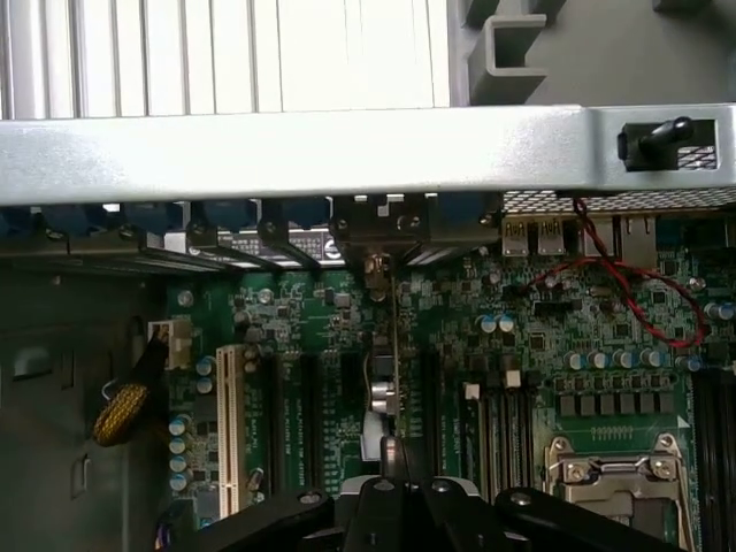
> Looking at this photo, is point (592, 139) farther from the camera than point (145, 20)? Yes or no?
No.
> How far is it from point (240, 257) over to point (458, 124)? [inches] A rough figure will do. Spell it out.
Four inches.
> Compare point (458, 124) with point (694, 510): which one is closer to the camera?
Point (458, 124).
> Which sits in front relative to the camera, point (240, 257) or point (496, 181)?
Point (496, 181).
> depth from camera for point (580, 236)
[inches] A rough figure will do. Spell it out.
Nine inches.
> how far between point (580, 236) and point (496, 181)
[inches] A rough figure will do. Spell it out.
Six inches.
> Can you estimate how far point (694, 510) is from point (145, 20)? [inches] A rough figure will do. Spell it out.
Sixteen inches.
